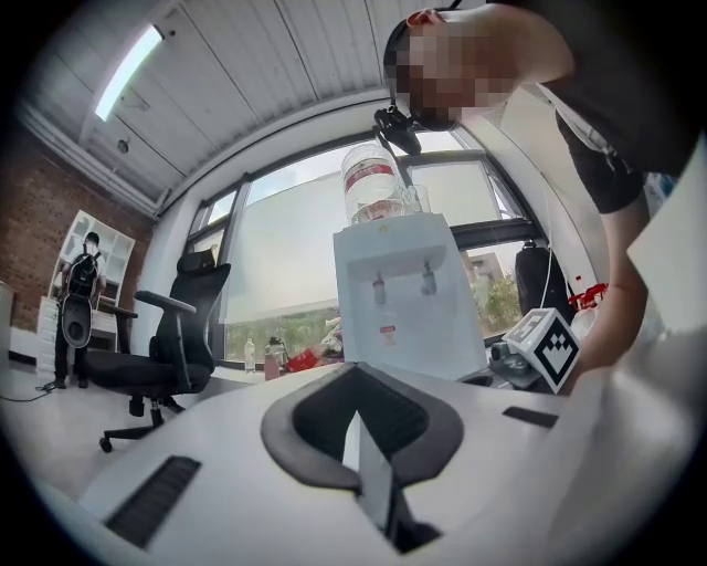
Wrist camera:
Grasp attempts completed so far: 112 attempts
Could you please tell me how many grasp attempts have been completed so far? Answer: So far, 112 grasp attempts have been completed.
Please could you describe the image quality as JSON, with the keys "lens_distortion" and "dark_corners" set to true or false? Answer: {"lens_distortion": true, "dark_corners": true}
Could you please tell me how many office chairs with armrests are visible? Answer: One office chair
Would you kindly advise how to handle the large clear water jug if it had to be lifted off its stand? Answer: Lift upright with both hands
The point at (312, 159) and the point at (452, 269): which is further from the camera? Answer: The point at (312, 159).
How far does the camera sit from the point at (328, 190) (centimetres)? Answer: About 133.9cm.
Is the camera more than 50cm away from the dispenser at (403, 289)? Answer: No.
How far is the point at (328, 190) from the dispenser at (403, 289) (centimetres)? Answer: About 131.0cm.
